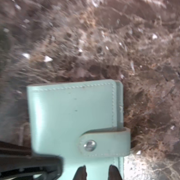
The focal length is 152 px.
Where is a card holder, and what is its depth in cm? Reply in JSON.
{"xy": [75, 116], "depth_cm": 13.3}
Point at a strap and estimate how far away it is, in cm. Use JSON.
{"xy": [103, 142], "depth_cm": 13.4}
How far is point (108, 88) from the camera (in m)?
0.137
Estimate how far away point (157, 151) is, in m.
0.140
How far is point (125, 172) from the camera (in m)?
0.147
